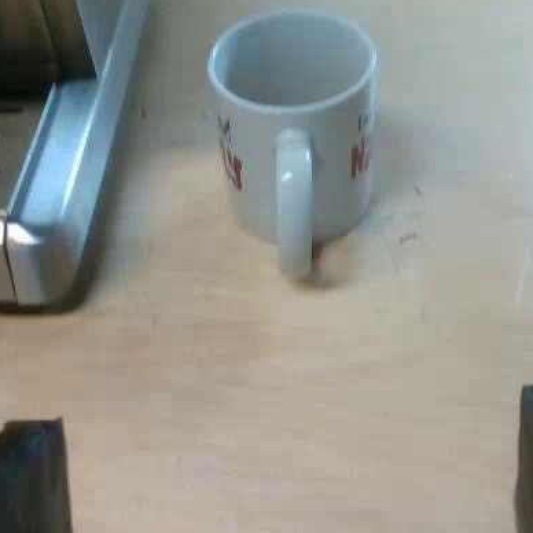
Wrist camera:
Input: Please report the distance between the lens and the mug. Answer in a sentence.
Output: From where the picture was taken, the mug is about 38.2 centimeters away.
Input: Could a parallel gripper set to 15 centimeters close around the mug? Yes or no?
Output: Yes.
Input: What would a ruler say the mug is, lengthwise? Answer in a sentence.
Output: The estimated length of the mug is 13.6 centimeters.
